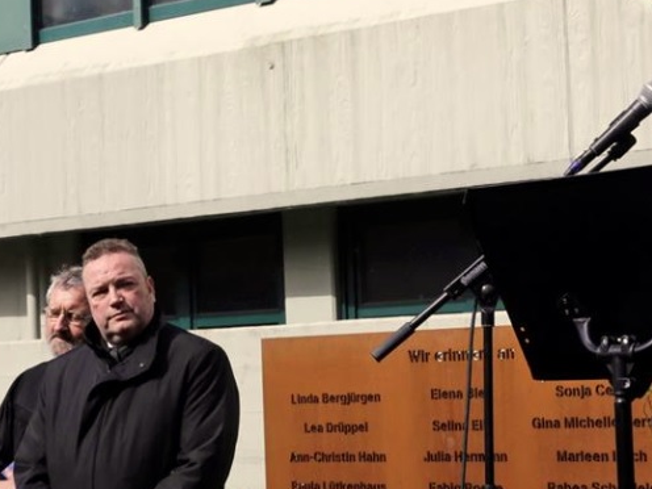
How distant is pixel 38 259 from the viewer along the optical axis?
12.3 m

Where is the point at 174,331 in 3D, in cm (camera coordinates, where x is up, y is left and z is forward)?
(-30, 52, 572)

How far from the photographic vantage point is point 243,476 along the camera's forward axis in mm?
10269

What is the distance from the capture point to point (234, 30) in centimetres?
1095

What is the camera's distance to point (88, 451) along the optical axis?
5492 mm

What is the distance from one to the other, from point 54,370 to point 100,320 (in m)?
0.29

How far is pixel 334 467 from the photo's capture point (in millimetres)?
9154

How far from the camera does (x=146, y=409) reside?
548cm

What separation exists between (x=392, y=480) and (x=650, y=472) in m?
1.59

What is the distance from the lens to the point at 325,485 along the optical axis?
920 centimetres

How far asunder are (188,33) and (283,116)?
44.6 inches

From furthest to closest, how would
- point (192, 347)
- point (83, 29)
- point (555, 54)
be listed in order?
1. point (83, 29)
2. point (555, 54)
3. point (192, 347)

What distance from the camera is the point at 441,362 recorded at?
870cm

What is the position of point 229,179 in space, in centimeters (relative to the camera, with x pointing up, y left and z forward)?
(42, 62, 1081)

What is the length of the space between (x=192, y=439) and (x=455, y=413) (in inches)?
131

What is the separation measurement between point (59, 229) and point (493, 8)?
12.1 feet

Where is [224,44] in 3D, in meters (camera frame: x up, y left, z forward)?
(1.30, 0.66, 10.89)

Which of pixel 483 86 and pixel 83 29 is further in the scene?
pixel 83 29

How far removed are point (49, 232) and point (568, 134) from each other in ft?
13.6

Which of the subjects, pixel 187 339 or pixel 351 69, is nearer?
pixel 187 339

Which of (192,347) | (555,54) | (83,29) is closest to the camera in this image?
(192,347)

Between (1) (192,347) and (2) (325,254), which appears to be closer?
(1) (192,347)

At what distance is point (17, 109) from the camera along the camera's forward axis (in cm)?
1183
